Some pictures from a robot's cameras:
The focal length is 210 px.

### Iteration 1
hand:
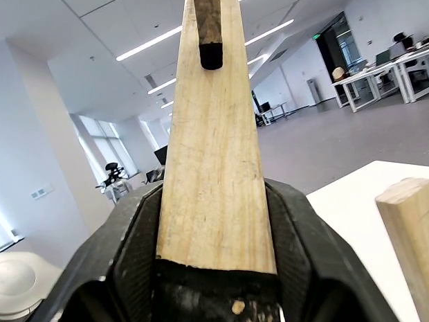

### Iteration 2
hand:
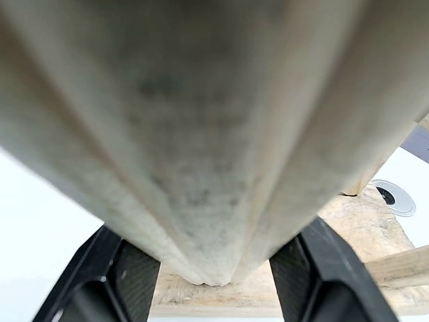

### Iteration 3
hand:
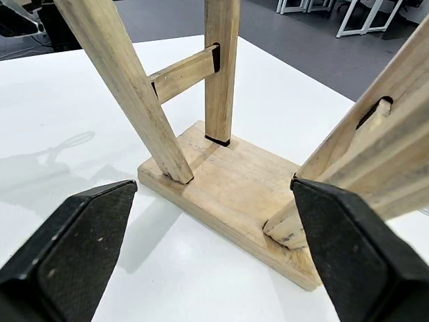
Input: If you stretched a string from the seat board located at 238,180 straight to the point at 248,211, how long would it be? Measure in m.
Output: around 0.046 m
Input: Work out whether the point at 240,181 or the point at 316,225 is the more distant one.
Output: the point at 240,181
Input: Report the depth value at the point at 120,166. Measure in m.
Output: around 0.298 m
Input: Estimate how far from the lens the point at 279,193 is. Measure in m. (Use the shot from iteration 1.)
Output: around 0.072 m
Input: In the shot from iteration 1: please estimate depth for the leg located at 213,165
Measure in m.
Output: around 0.088 m
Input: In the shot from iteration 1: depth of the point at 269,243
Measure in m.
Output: around 0.070 m
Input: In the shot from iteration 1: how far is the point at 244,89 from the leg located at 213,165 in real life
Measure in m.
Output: around 0.044 m
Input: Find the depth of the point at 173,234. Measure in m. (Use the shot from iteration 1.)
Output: around 0.074 m
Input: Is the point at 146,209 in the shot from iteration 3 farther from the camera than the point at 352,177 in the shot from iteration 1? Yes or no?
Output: no
